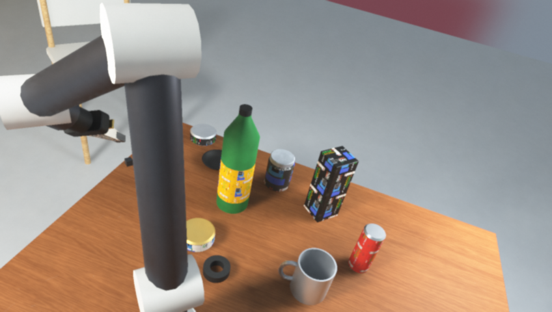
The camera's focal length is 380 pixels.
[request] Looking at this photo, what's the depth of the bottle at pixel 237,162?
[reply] About 92.7 centimeters.
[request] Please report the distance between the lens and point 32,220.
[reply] About 163.0 centimeters.
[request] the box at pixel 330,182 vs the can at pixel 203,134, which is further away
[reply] The can.
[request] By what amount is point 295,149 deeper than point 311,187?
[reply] About 129.7 centimeters.
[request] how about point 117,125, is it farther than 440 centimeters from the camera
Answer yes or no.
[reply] No.
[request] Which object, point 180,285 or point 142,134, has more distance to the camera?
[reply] Point 180,285.
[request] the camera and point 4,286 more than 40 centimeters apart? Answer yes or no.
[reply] Yes.
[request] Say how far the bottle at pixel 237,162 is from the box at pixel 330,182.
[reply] About 24.2 centimeters.
